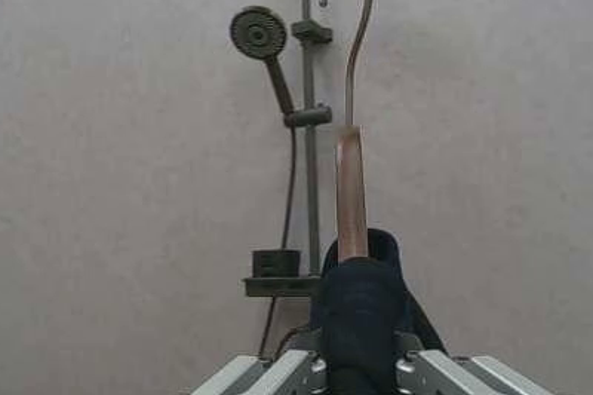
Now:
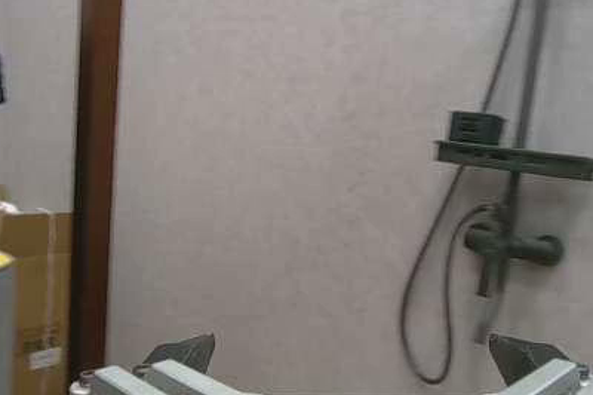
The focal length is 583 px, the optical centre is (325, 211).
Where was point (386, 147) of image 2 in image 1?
[207, 287]
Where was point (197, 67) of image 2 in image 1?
[31, 233]
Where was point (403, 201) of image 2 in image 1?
[229, 334]
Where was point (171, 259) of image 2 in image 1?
out of view
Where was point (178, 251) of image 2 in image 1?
out of view
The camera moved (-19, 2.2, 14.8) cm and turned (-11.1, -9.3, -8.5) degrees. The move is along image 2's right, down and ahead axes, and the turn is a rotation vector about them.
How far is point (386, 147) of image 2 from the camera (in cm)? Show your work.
Match in image 1: (207, 287)
Lens distortion: small
With the camera's turn undone = (207, 287) rotated by (11.1, 9.3, 8.5) degrees = (302, 162)
Parallax in x = 302 − 386 = -84 px
Pixels from centre = 302 − 325 = -23 px
Depth = (focal length × move right − pixels from centre × move ahead) ÷ parallax = (583 × (-19) − (-23) × 14.8) ÷ (-84) = (-11077 − (-340.4)) ÷ (-84) = -10736.6 ÷ (-84) = 127.8 cm
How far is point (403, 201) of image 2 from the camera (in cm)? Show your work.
Match in image 1: (229, 334)
Lens distortion: small
With the camera's turn undone = (229, 334) rotated by (11.1, 9.3, 8.5) degrees = (317, 210)
Parallax in x = 317 − 403 = -86 px
Pixels from centre = 317 − 325 = -8 px
Depth = (focal length × move right − pixels from centre × move ahead) ÷ parallax = (583 × (-19) − (-8) × 14.8) ÷ (-86) = (-11077 − (-118.4)) ÷ (-86) = -10958.6 ÷ (-86) = 127.4 cm
